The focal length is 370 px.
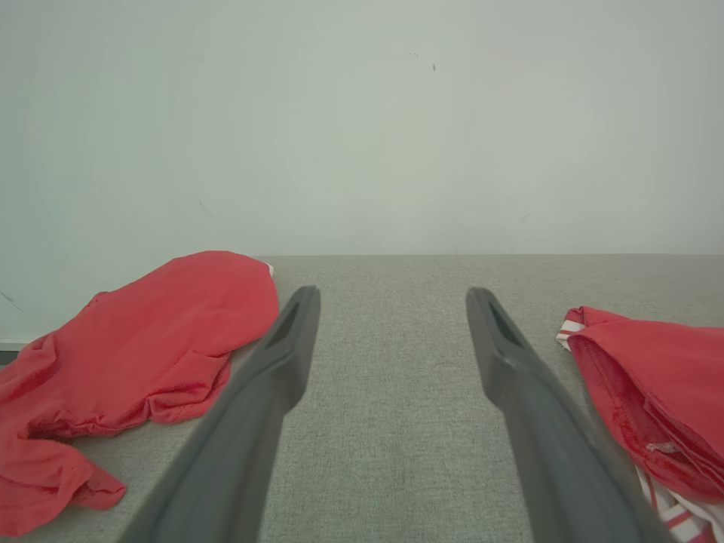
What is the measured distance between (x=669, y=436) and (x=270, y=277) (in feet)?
1.195

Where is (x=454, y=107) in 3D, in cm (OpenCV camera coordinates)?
(15.1, -26.9, 59.7)

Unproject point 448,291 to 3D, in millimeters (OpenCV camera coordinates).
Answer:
(95, 22, 396)

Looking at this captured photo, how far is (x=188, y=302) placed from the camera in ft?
1.190

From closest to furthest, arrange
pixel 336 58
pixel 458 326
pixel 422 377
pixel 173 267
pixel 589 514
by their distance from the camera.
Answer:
pixel 589 514, pixel 422 377, pixel 458 326, pixel 173 267, pixel 336 58

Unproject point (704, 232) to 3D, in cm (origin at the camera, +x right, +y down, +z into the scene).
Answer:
(66.4, -7.7, 65.7)

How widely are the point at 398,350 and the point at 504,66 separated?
50.9 centimetres

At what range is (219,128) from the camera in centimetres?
62.4

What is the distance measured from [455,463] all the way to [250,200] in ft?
1.895

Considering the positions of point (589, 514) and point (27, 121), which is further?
point (27, 121)

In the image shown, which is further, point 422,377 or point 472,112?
point 472,112

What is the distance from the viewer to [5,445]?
0.202 m

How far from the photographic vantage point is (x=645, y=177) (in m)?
0.624

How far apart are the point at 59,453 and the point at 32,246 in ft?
2.366

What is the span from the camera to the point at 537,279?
0.416 metres

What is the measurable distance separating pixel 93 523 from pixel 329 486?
0.450 ft

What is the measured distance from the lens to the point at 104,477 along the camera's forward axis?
8.45 inches

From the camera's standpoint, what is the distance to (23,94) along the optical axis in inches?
24.08

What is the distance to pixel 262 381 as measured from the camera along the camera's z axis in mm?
75

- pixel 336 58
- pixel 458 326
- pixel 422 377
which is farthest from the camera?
pixel 336 58

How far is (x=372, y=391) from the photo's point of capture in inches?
10.62

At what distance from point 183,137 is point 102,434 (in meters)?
0.528
